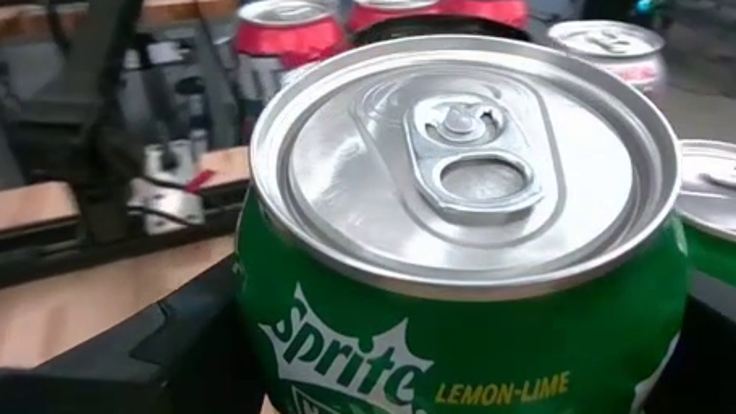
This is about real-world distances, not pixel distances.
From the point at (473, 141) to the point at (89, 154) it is 19 inches.
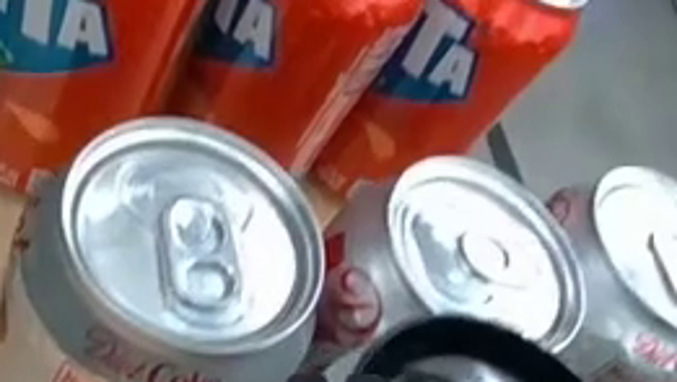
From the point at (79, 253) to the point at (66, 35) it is 4 inches.
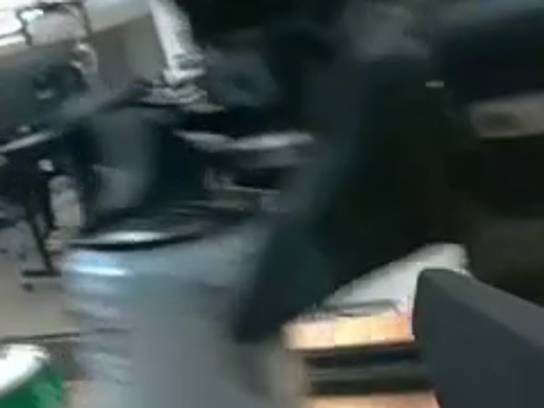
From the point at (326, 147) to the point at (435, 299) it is 4 inches.
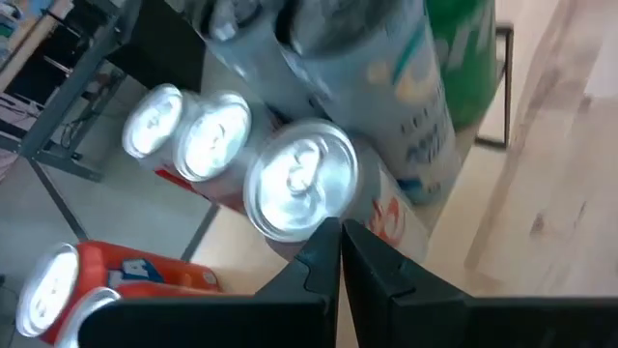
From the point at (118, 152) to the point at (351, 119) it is 112 inches.
